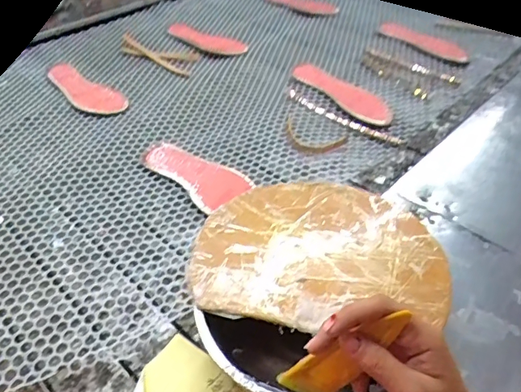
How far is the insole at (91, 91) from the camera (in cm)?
85.3
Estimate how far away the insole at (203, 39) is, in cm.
102.5
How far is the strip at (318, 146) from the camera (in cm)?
71.7
